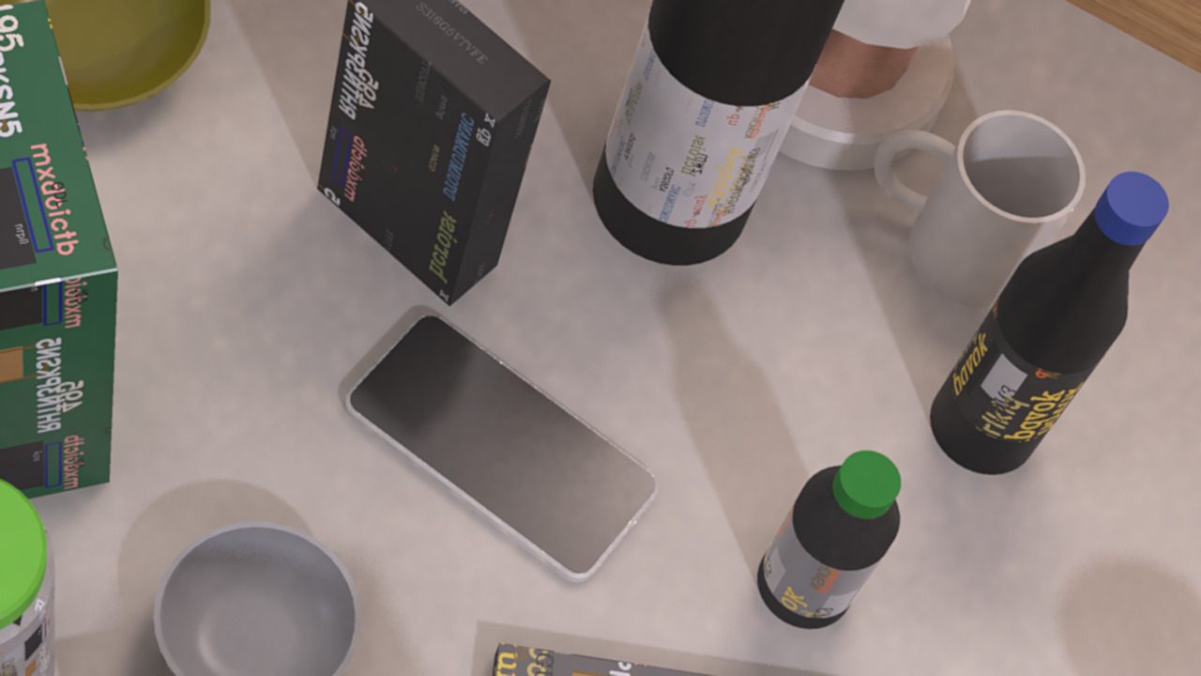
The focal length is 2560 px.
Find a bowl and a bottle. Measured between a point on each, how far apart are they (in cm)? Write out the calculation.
Bowl: at (257, 606), depth ≈ 125.2 cm
Bottle: at (1046, 333), depth ≈ 124.8 cm
Offset across the image ≈ 40.7 cm
Depth offset = 125.2 − 124.8 = 0.4 cm
Straight-line distance = √(offset across the image² + depth offset²) = √(40.7² + 0.4²) = 40.7 cm
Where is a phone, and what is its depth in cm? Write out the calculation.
Position in the image: (502, 447)
Edge pixels: (382, 355), (623, 536)
Size in pixels = √((623 − 382)² + (536 − 355)²) = 301 px
Physical size ≈ 15.6 cm
Depth = focal length × physical size / size in pixels = 2560 × 15.6 / 301 = 132.7 cm
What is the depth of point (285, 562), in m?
1.258
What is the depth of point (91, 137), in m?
1.369
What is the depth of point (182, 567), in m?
1.235
